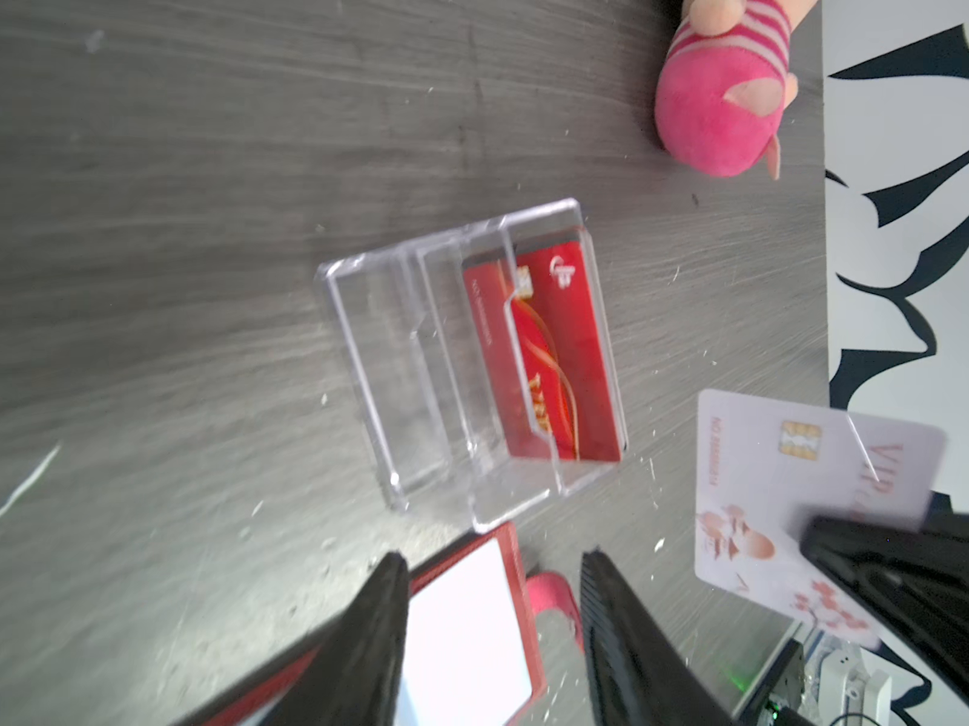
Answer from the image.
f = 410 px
Input: How far past the fingertips, in the pointing direction, is the pale pink VIP card located at x=790, y=462?
Output: 3.6 centimeters
Input: Is the target, the pale pink VIP card located at x=790, y=462, left or right of where the fingers are?
Output: right
